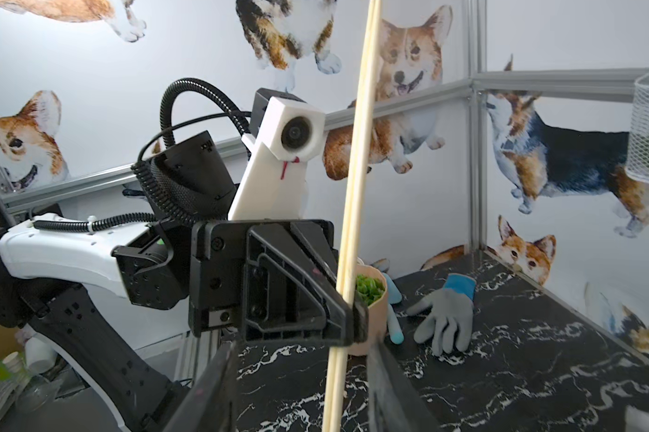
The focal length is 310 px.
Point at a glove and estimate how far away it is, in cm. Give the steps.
Position in the image: (448, 322)
Edges: (435, 356), (440, 288)
Apparent span = √((440 − 435)² + (356 − 288)²) = 68 px
True span ≈ 14.6 cm
Distance from the camera = focal length × true span ÷ apparent span = 310 × 14.6 ÷ 68 = 66.6 cm
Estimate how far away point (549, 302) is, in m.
0.638
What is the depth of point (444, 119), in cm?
75.8
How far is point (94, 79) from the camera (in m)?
0.580
